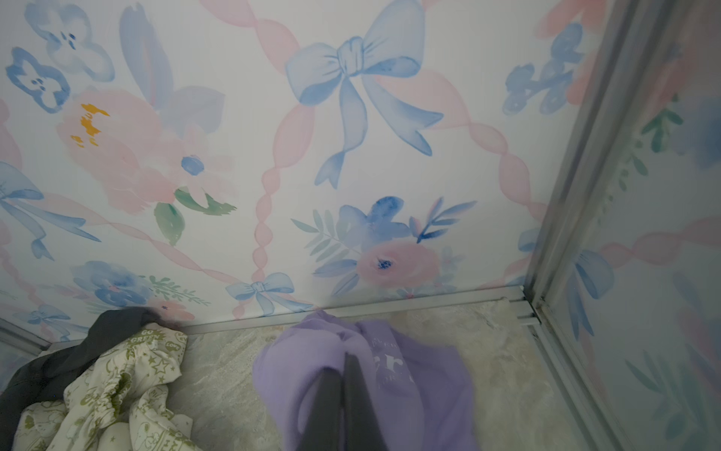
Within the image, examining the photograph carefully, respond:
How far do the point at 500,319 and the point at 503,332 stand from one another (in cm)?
1.9

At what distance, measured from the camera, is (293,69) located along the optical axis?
266 millimetres

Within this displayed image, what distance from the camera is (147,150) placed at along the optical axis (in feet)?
1.088

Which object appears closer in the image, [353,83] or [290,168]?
[353,83]

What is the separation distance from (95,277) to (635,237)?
83.9 centimetres

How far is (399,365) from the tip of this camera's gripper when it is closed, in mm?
318

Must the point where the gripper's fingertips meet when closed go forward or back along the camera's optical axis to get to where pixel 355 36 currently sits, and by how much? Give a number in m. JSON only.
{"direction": "forward", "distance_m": 0.152}

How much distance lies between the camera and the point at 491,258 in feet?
1.408

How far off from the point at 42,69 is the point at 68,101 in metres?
0.032

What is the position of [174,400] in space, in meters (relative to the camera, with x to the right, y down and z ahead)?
(-0.307, 0.304, 0.467)

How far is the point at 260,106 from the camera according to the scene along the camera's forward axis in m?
0.291

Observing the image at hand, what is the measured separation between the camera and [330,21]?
24.0 cm

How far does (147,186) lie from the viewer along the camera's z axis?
1.202 feet

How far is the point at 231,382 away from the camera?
0.461m

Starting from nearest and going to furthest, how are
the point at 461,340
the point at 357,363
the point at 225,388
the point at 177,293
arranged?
the point at 357,363, the point at 461,340, the point at 225,388, the point at 177,293

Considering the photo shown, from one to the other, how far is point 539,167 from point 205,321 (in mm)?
683

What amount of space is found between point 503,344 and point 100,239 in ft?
2.242

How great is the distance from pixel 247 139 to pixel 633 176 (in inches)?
16.84

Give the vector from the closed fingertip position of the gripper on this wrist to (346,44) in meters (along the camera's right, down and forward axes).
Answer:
(0.006, -0.217, 0.156)

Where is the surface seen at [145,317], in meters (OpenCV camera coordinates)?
(-0.420, 0.187, 0.543)

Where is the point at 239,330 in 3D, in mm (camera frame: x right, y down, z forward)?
(-216, 210, 535)

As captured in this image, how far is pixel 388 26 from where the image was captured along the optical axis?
0.786ft

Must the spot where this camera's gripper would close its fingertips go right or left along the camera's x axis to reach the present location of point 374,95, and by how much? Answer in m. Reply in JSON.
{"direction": "right", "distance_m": 0.038}

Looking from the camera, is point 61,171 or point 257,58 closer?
point 257,58

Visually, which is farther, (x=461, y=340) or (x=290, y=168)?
(x=461, y=340)

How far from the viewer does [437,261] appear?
17.35 inches

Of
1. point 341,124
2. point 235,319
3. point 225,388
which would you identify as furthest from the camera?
point 235,319
